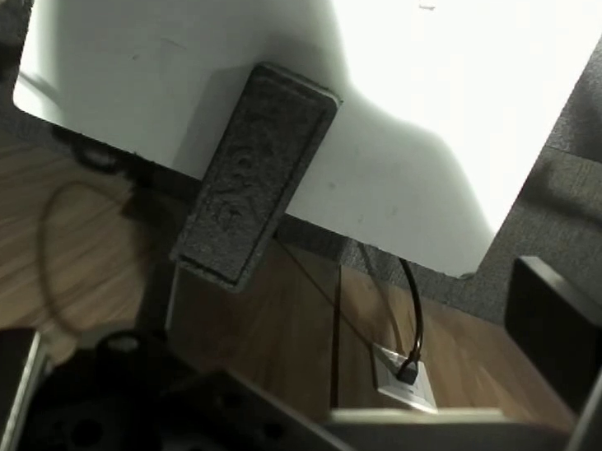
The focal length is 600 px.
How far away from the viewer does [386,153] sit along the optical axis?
0.346 m

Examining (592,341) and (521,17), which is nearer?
(592,341)

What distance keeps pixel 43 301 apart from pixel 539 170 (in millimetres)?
979

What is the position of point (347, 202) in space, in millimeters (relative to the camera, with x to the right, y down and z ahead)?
(26, -13, 354)

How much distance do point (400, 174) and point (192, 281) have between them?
24.49 inches

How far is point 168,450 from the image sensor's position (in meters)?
0.096

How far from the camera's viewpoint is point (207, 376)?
9.4 centimetres

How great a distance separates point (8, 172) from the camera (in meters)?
1.002

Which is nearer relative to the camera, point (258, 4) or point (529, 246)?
point (258, 4)

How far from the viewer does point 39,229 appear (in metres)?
0.837

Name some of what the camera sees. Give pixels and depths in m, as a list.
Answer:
- white tabletop (125, 47): 0.344 m
- black plug (404, 378): 0.855 m

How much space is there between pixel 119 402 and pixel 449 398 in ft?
2.696

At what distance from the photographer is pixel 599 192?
124.8 centimetres

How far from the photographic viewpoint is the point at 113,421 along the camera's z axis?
11.3 centimetres

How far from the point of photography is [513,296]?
0.545 ft

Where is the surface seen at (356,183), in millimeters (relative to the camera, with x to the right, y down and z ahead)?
(31, -24, 351)

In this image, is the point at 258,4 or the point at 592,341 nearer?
the point at 592,341
